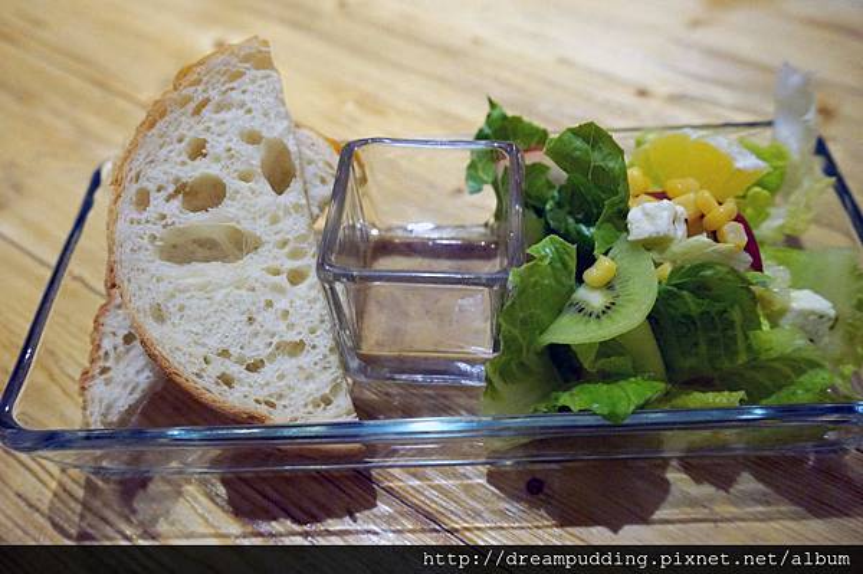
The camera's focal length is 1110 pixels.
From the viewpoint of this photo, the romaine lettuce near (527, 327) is 0.33 meters away.
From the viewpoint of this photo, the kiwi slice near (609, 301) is 0.32 meters away.
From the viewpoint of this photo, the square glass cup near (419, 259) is 0.38 meters away.
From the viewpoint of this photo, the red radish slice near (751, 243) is 0.35 meters away.
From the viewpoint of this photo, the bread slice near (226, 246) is 0.36 meters away.
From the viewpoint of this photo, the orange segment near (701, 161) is 0.36 meters away.
